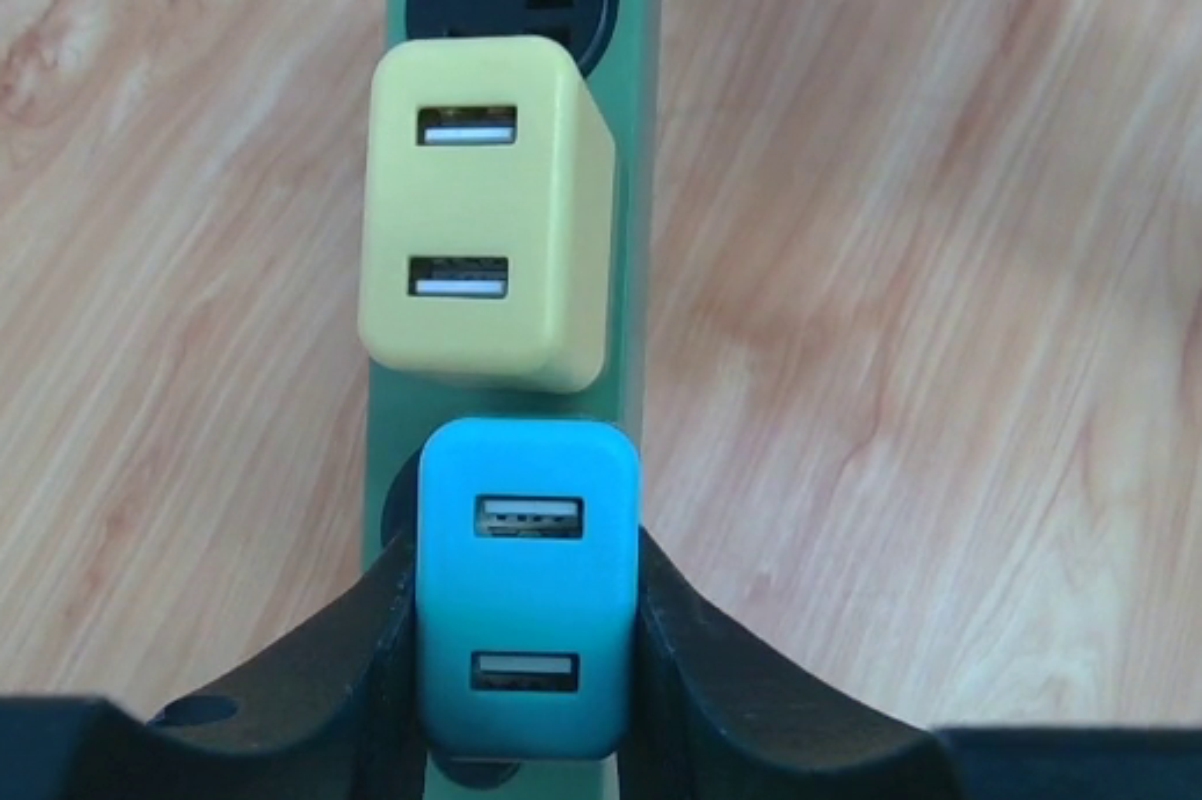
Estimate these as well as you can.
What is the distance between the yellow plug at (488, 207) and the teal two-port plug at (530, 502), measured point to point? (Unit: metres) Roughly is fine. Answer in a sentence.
The yellow plug at (488, 207) and the teal two-port plug at (530, 502) sit about 0.03 m from each other.
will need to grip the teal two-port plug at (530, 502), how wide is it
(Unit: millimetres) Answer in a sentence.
The teal two-port plug at (530, 502) is approximately 26 mm in width.
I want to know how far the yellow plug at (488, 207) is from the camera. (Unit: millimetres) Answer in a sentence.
The range from the camera to the yellow plug at (488, 207) is 104 mm.
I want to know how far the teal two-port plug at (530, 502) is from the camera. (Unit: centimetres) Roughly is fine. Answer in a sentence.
In camera coordinates, the teal two-port plug at (530, 502) has a depth of 10 cm.
